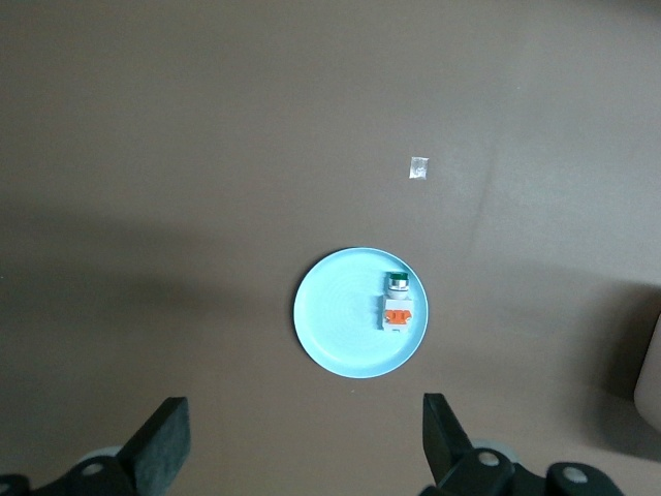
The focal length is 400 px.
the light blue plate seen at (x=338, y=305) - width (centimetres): 18.7
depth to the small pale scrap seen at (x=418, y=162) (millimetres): 541
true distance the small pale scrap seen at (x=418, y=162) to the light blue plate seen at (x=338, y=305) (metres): 0.224
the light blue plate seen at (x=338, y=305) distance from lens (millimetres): 562
